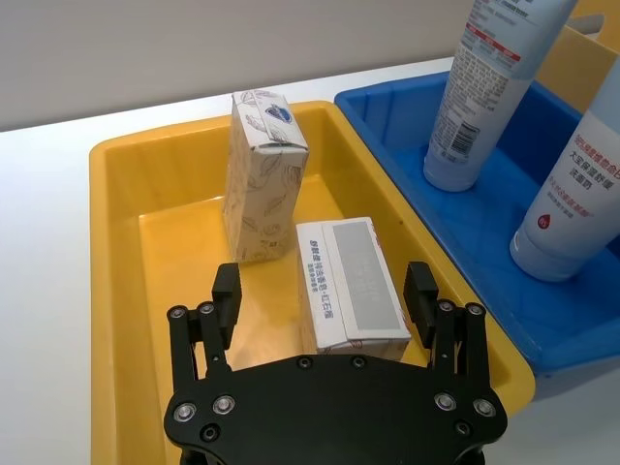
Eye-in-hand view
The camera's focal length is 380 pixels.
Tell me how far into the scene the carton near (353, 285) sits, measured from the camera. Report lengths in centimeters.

Estimated at 15.0 centimeters.

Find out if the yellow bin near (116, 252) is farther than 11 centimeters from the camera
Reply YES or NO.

YES.

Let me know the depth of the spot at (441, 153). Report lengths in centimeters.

The camera is 31.7 centimeters from the spot at (441, 153).

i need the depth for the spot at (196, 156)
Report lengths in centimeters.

I'd estimate 29.5 centimeters.

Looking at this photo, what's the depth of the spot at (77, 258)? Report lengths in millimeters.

Approximately 286 millimeters.

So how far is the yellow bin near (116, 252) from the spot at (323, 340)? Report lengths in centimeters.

The distance is about 15.1 centimeters.

